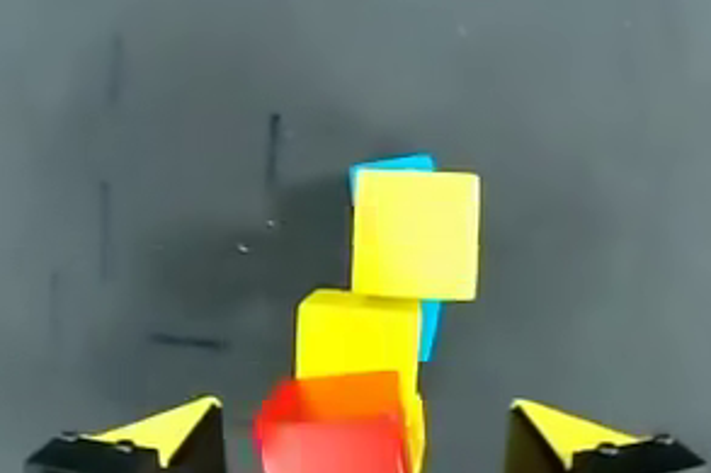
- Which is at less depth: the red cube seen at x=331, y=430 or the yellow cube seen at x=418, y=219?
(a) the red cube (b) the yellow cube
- (a) the red cube
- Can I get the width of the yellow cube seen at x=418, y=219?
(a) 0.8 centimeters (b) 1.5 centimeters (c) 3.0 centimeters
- (c) 3.0 centimeters
